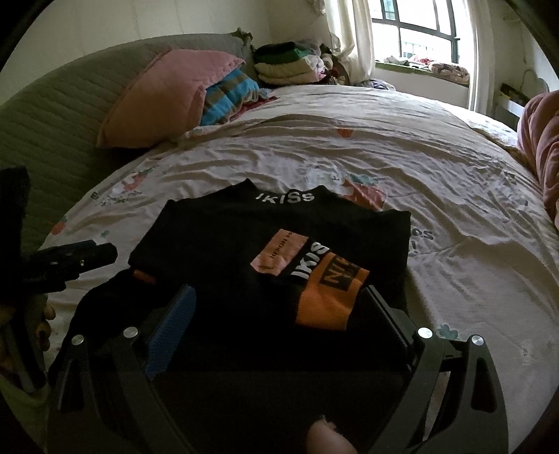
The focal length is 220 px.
The camera sees the spot at (202, 98) at a depth of 58.1 cm.
In terms of distance to the camera, between the spot at (107, 269) and the spot at (204, 67) the larger belongs to the spot at (204, 67).
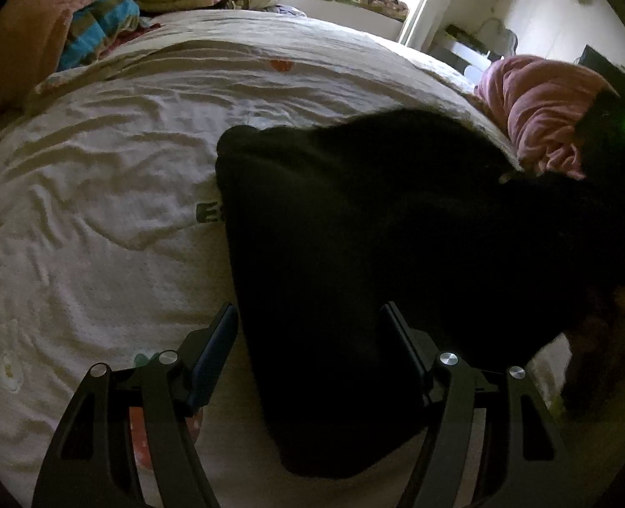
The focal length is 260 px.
The camera sees the spot at (108, 163) at a depth of 18.1 cm.
In terms of distance to the camera, between the spot at (109, 111) and the spot at (270, 61) the larger belongs to the spot at (270, 61).
